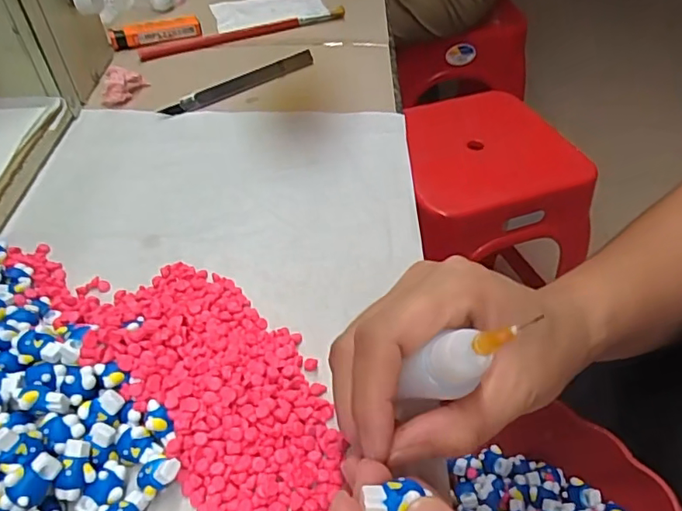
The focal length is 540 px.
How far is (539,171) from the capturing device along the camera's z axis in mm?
777

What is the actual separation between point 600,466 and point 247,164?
28.3cm

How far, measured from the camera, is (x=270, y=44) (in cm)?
50.9

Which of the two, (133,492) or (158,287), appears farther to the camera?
(158,287)

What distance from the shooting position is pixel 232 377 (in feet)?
0.76

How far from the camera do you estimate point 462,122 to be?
0.87 meters

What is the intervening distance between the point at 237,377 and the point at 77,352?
70mm

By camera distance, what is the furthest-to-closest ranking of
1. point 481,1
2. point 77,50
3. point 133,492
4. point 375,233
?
point 481,1
point 77,50
point 375,233
point 133,492

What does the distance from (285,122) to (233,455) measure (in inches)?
10.55

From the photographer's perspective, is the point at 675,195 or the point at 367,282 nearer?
the point at 367,282

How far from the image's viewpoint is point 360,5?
3.189 feet

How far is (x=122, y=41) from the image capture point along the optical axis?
0.50m

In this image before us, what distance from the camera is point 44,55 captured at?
1.265 ft

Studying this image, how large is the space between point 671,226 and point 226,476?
0.866 ft

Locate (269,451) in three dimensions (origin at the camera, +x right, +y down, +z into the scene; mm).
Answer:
(-30, 81, 217)

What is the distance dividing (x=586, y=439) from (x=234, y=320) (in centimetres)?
19.8

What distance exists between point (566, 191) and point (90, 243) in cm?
63.9

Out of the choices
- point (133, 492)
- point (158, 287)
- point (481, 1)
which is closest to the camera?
point (133, 492)

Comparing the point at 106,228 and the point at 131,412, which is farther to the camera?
the point at 106,228

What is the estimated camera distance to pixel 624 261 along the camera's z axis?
0.27 metres

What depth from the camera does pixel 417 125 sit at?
2.778ft

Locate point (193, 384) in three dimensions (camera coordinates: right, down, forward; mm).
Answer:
(-64, 56, 229)

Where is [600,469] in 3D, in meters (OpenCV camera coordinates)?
(0.138, 0.114, 0.277)
